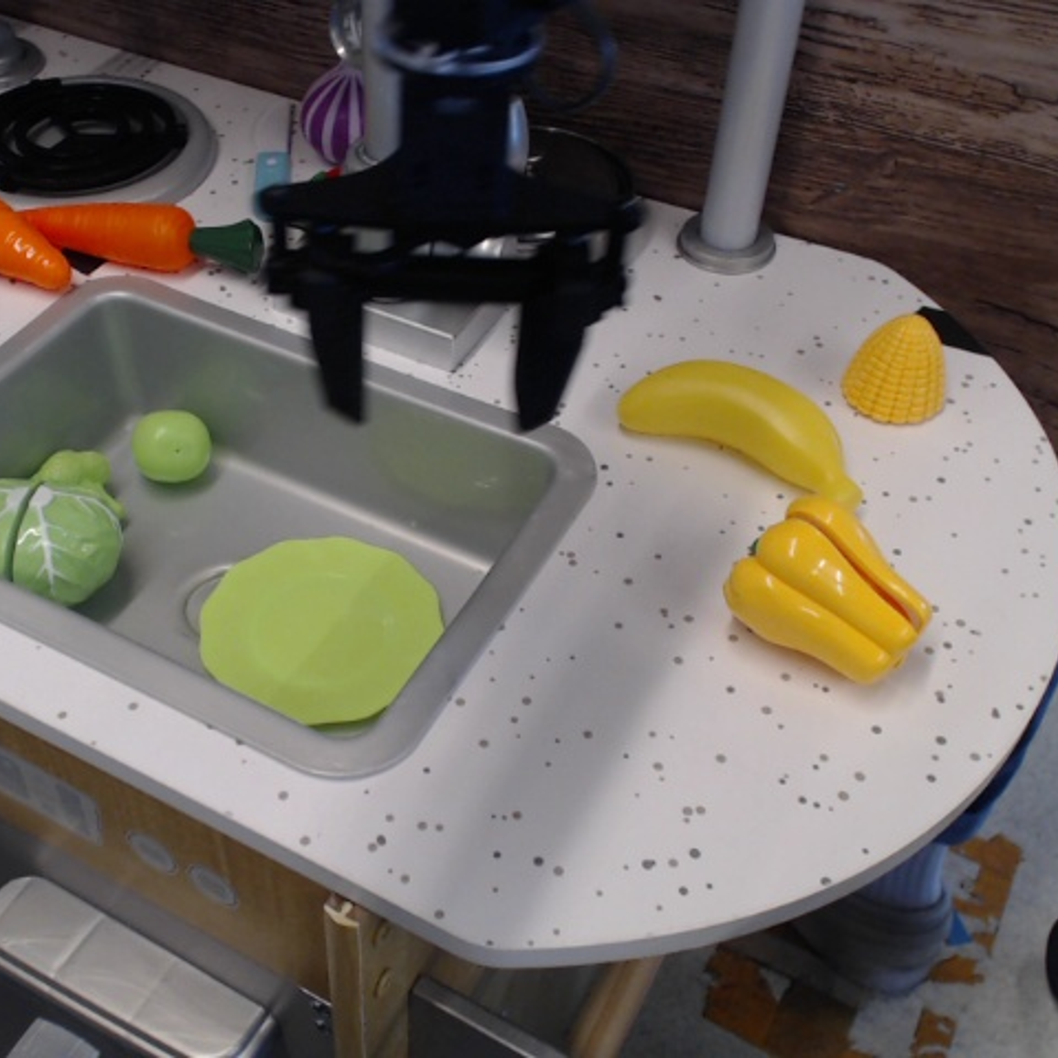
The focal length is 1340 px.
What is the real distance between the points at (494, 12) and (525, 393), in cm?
11.6
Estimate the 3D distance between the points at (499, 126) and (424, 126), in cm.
1.8
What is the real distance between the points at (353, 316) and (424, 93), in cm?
6.4
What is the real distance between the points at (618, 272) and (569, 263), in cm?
1.5
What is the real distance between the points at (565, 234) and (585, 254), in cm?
1.0
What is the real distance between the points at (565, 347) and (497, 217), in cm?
4.4
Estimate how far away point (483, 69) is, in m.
0.309
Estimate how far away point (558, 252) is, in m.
0.358
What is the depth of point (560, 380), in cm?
37.7
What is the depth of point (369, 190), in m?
0.355
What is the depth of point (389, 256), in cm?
36.5
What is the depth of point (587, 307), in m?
0.360
